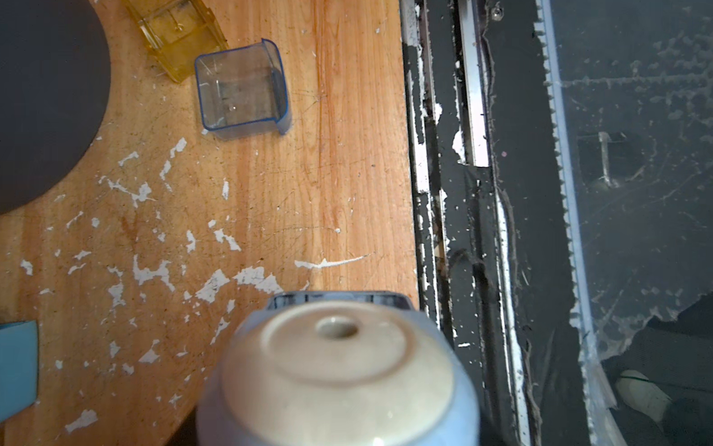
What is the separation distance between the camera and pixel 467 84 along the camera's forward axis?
0.248m

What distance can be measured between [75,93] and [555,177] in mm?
342

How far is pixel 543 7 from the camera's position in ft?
0.851

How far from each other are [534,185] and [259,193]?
212 millimetres

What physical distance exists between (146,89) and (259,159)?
0.096 meters

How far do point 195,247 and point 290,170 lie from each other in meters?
0.084

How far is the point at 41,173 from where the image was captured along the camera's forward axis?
0.179m

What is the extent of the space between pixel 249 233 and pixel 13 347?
0.485 ft

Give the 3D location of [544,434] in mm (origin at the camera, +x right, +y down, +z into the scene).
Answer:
(132, 140, 232)

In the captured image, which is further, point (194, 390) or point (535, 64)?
point (535, 64)

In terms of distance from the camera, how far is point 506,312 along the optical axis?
0.236m

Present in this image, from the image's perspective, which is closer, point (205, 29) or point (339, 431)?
point (339, 431)

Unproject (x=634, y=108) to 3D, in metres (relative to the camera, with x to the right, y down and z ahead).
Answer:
(0.230, -0.090, 0.263)

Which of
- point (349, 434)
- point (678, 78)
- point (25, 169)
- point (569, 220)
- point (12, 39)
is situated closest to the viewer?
point (349, 434)

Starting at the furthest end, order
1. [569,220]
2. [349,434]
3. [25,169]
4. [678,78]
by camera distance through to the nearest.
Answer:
1. [678,78]
2. [569,220]
3. [25,169]
4. [349,434]

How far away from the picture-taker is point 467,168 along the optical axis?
24.2 cm

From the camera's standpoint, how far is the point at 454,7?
25.1 centimetres

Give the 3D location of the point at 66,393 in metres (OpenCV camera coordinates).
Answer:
(-0.189, 0.103, 0.190)

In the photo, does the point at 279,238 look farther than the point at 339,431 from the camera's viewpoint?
Yes

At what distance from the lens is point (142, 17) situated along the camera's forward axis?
20.8 centimetres

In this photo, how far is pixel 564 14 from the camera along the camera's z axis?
0.261 m

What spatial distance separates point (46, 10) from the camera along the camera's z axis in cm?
14.6

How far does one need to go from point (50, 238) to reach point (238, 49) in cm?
17.6
